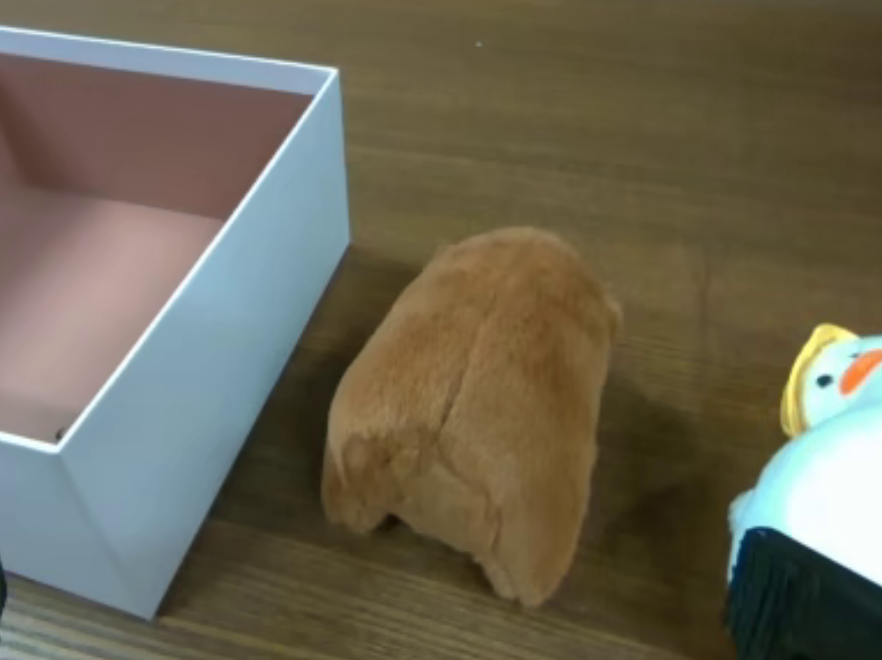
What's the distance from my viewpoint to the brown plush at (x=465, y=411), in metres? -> Somewhere near 0.195 metres.
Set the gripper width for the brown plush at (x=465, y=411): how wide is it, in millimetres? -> My estimate is 71 millimetres.
